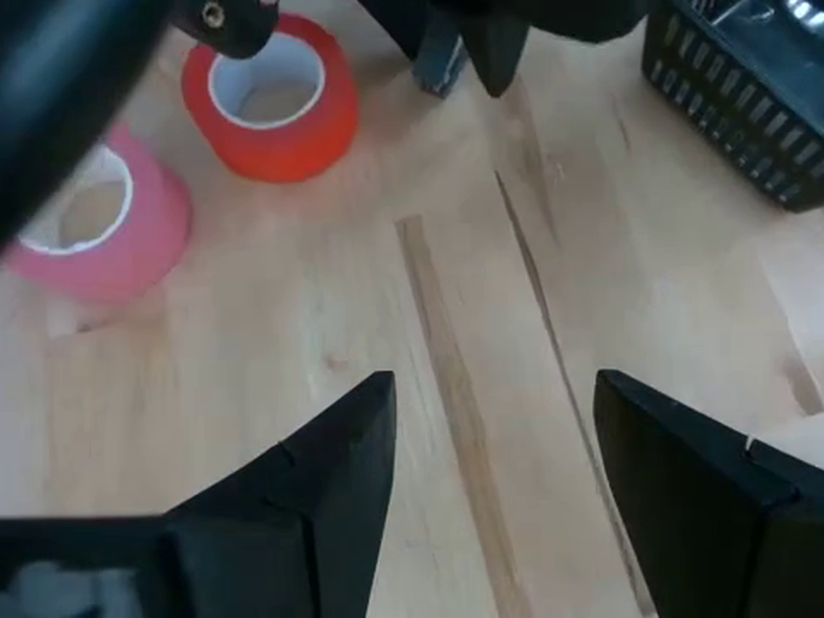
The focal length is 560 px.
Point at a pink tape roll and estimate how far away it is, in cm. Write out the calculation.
Pixel: (102, 268)
Opposite edges: (61, 290), (166, 170)
Size in the image = √((166 − 61)² + (290 − 170)²) = 159 px
Real size ≈ 5.3 cm
Distance from the camera = focal length × real size / size in the image = 560 × 5.3 / 159 = 18.7 cm
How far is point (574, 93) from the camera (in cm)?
23.3
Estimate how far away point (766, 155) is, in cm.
20.0
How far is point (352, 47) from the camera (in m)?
0.238
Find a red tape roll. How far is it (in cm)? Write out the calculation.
Pixel: (284, 148)
Opposite edges: (201, 131), (351, 75)
Size in the image = √((351 − 201)² + (131 − 75)²) = 160 px
Real size ≈ 5.7 cm
Distance from the camera = focal length × real size / size in the image = 560 × 5.7 / 160 = 19.9 cm
